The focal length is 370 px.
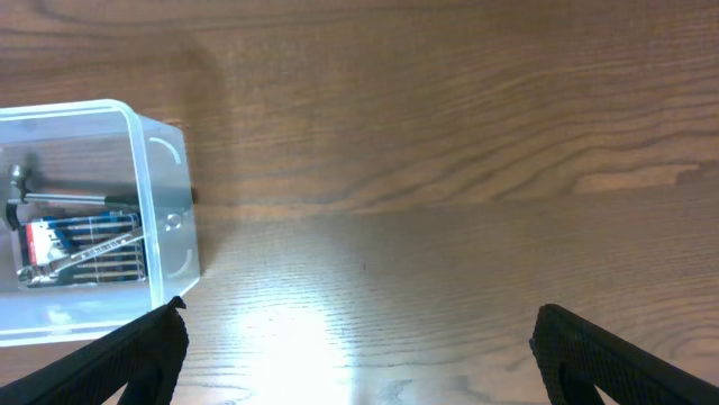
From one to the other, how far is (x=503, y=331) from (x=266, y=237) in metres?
0.26

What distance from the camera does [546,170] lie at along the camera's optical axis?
361mm

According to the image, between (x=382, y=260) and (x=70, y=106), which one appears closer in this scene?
(x=70, y=106)

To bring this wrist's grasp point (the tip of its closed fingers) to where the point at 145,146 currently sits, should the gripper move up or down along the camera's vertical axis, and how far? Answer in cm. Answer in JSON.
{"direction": "up", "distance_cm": 7.8}

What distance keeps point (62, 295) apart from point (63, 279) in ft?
0.06

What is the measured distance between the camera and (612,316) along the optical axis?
0.37 metres

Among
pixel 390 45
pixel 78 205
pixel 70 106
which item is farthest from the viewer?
pixel 78 205

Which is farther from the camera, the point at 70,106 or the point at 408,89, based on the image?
the point at 408,89

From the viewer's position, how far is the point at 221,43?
14.30 inches

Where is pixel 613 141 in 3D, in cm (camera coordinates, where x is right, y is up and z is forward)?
(25.4, 5.9, 35.6)

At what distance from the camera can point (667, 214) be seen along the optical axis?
0.36 meters

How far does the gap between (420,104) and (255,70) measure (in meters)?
0.17

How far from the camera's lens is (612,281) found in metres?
0.37

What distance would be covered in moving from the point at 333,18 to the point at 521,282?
1.069 feet

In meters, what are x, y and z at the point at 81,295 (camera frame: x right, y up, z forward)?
(-0.295, -0.101, 0.387)

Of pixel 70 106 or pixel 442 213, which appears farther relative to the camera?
pixel 442 213

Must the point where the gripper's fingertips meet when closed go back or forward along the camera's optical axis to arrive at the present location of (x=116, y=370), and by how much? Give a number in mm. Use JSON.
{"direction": "back", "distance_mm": 24}

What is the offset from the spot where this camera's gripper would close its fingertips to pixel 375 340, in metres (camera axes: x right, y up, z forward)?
(0.021, -0.111, 0.288)

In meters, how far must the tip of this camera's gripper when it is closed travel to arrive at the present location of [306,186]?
0.29

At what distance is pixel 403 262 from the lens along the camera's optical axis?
37.5 centimetres

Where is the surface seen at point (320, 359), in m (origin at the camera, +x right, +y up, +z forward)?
(-0.038, -0.168, 0.387)

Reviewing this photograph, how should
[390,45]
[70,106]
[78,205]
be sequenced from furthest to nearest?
[78,205] → [390,45] → [70,106]

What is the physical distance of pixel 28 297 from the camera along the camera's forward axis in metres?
0.39

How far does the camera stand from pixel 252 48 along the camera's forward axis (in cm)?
36.3

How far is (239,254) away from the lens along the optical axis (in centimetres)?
38.1

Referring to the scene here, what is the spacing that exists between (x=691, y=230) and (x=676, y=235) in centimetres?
1.5

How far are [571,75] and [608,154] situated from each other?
8.6 cm
